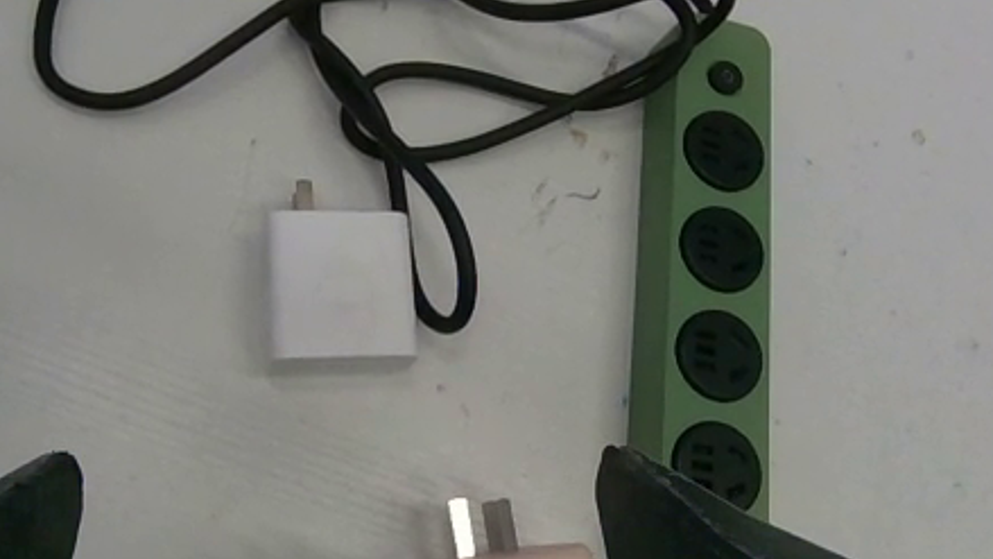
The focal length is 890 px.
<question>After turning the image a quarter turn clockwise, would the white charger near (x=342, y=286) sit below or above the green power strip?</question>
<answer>Above</answer>
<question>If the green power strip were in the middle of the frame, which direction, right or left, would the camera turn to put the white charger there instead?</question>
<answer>Left</answer>
